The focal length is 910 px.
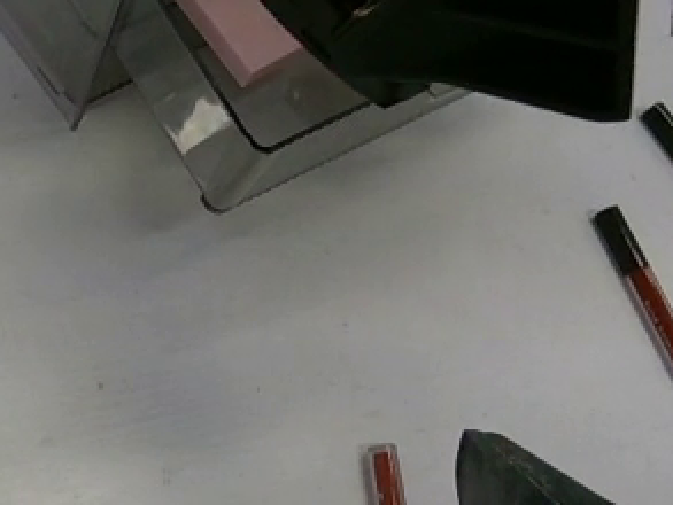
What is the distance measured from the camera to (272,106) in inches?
15.01

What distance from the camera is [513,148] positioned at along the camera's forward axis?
1.722 ft

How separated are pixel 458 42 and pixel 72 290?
0.206m

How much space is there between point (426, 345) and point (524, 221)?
0.106 meters

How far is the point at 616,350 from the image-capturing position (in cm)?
49.5

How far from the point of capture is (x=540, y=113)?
0.546 metres

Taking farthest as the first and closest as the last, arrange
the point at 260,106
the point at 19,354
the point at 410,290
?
the point at 410,290 → the point at 260,106 → the point at 19,354

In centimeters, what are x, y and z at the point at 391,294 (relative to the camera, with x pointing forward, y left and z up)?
(44.4, -2.6, -2.1)

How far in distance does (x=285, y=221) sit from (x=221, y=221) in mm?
33

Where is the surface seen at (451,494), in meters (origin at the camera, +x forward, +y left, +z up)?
(0.411, -0.052, -0.111)

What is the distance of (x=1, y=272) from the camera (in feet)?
1.184

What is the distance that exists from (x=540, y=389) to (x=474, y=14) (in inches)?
10.66

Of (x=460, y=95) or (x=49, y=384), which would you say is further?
(x=460, y=95)

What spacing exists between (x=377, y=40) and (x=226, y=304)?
0.182m

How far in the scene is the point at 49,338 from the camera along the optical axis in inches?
14.07

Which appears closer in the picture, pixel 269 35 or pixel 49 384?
pixel 49 384

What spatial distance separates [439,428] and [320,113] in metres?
0.155

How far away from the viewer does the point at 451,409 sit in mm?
431

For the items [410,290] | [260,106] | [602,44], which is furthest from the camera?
[410,290]

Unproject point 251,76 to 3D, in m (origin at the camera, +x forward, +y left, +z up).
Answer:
(0.375, 0.035, 0.071)

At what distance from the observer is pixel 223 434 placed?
374 millimetres

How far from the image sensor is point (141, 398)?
1.195 feet

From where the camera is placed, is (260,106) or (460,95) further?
(460,95)
